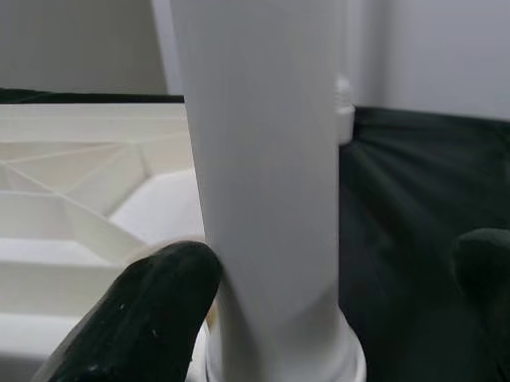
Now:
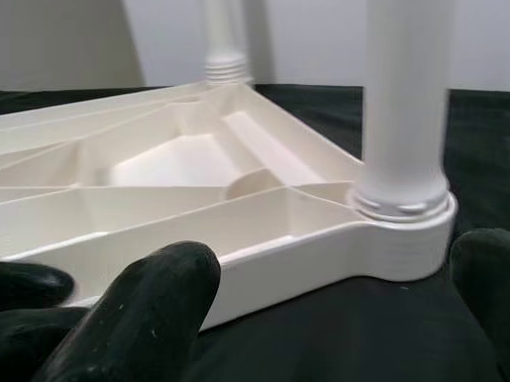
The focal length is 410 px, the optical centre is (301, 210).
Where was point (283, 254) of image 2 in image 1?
hidden
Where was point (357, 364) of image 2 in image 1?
hidden
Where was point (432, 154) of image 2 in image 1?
moved
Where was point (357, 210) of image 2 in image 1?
moved
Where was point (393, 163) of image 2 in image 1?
moved
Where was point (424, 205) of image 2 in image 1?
moved
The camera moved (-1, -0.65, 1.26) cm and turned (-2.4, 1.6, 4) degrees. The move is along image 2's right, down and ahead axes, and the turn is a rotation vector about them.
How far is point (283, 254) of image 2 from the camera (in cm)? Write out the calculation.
In image 1: hidden, so can't triangulate
Depth by eye: about 18.6 cm
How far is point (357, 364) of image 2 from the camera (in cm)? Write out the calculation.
In image 1: hidden, so can't triangulate
Depth by eye: about 16.0 cm
